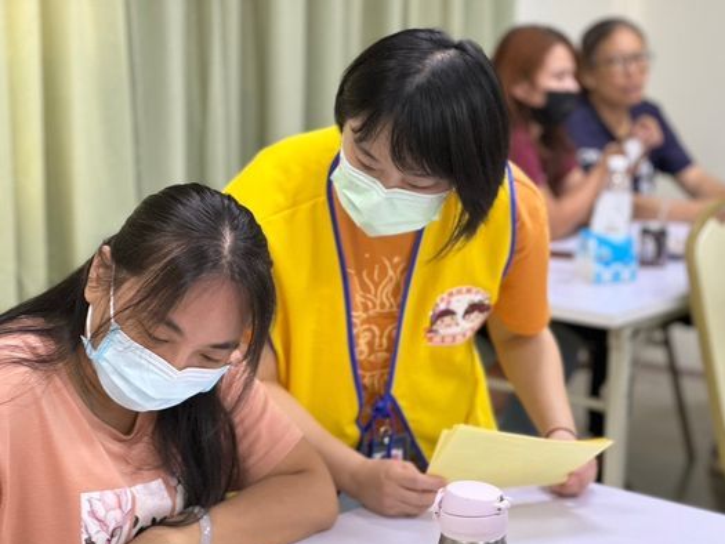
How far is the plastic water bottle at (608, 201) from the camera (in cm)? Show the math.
Edge pixels: (623, 155), (608, 235)
Physical span ~ 21.2 cm
Span in pixels = sqrt((623 - 608)**2 + (235 - 155)**2) = 81 px
Focal length ~ 1180 px
Depth = focal length * physical span / span in pixels = 1180 * 21.2 / 81 = 308.8 cm
